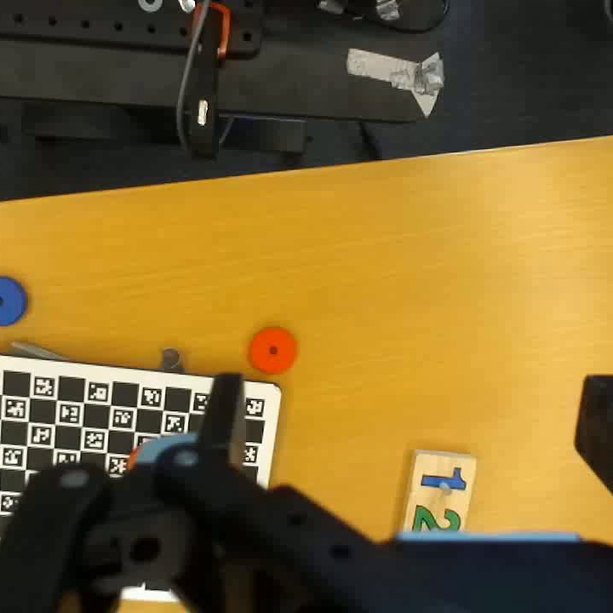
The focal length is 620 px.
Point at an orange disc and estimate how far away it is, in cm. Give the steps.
Position in the image: (272, 350)
Opposite edges: (249, 350), (296, 350)
Size in pixels = 296 - 249 = 47 px
Real size ≈ 3.8 cm
Distance from the camera = focal length · real size / size in pixels = 620 · 3.8 / 47 = 50.1 cm
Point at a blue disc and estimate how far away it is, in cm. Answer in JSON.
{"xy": [0, 300], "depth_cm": 47.2}
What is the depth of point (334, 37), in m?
0.51
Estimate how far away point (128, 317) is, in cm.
49.0
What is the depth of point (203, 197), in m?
0.48
